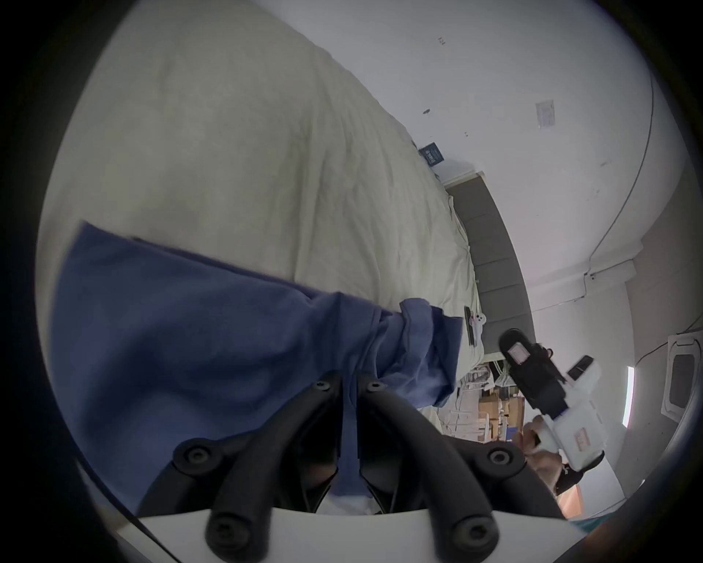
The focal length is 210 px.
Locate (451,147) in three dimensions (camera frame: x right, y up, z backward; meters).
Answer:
(0.637, 0.863, -1.047)

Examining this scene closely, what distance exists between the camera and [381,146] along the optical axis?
1.434 feet

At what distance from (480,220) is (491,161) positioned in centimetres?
53.1

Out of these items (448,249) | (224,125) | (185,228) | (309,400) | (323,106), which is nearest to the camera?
(309,400)

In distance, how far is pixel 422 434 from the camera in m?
0.055

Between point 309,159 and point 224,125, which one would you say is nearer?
point 224,125

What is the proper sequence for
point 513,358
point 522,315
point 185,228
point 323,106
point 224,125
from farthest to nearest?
point 522,315
point 323,106
point 513,358
point 224,125
point 185,228

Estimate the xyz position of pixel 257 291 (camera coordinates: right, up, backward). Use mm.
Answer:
(-60, -6, -123)

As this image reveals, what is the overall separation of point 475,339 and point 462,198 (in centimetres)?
90.6

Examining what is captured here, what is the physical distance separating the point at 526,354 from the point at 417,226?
0.364m

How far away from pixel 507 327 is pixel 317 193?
3.606 ft

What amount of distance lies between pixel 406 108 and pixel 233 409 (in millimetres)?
1295

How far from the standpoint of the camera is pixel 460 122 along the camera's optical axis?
34.25 inches

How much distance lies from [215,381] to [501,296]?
1.191m

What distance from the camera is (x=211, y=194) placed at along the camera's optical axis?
0.117 meters

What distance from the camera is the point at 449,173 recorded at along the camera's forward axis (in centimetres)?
125.6

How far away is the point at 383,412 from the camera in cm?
7.0

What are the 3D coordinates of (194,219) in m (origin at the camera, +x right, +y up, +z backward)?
(-0.102, 0.041, -0.106)

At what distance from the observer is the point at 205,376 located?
0.088 metres

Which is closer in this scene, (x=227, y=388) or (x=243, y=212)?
(x=227, y=388)

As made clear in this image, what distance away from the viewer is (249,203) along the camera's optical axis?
0.467 feet

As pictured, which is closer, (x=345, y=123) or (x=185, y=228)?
(x=185, y=228)

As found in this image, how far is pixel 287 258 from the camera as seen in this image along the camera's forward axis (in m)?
0.162
